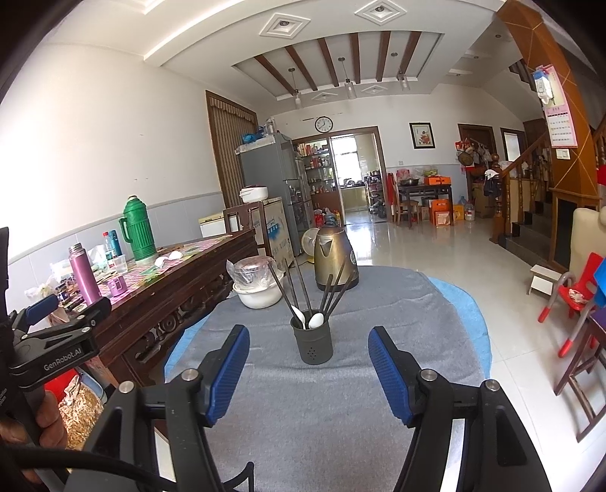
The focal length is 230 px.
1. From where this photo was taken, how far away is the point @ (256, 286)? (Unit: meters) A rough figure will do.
0.73m
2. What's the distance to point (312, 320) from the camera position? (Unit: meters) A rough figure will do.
0.45m
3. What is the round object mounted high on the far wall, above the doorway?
A wall clock.
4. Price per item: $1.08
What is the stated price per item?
The stated price per item is $1.08.
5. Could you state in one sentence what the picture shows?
The picture shows a gripper with blue pads in front of a cloth-covered table inside a spacious home.
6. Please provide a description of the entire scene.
The photo shows the interior of a home with white walls, a pale tiled floor and a ceiling decorated with wooden beams. In the foreground, a table covered with a grey cloth holds a kettle, a bowl in a plastic bag and a holder with utensils, with the blue-padded jaws of a gripper at the near edge. A dark wooden cabinet stands on the left, and a staircase is visible on the right.
